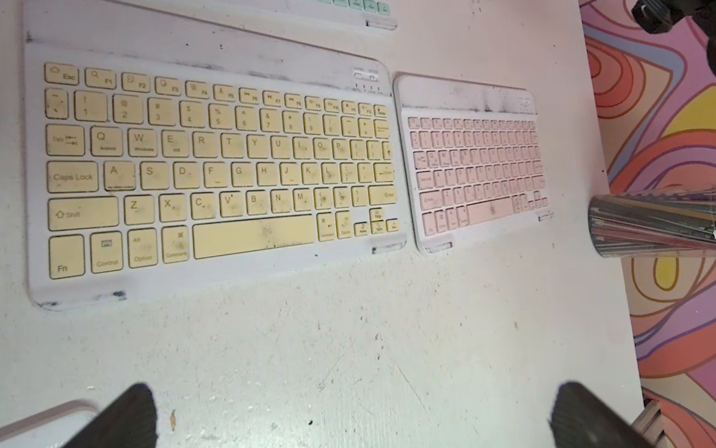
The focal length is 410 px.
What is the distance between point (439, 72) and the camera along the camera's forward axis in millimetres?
394

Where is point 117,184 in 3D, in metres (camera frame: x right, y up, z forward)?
(-0.125, 0.020, 0.210)

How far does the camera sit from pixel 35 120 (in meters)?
0.191

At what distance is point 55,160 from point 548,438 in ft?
1.643

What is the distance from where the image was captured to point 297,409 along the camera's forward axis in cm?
27.5

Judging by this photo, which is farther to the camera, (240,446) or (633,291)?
(633,291)

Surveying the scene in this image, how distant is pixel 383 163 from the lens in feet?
1.098

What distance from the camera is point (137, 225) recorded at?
217 mm

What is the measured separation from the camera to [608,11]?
66.4 cm

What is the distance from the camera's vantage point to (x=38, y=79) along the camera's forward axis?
0.629 feet

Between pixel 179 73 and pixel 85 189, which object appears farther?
pixel 179 73

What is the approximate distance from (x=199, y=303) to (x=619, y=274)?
2.045ft

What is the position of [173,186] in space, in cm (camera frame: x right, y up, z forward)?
(-10.4, 2.1, 22.9)

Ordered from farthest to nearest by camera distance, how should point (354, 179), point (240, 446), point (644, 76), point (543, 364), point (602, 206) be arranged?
point (644, 76) → point (602, 206) → point (543, 364) → point (354, 179) → point (240, 446)

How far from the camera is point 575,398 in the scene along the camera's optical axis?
0.307ft

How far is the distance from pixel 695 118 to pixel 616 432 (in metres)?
0.709

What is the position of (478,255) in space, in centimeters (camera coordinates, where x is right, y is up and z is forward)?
(11.9, -2.7, 41.3)

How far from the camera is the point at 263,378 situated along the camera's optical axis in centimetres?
26.1

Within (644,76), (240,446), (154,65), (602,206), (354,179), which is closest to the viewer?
(154,65)

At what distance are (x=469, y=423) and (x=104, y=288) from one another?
0.315 metres

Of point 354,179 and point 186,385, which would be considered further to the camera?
point 354,179

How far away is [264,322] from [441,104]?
0.245 meters

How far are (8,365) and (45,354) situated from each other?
13 mm
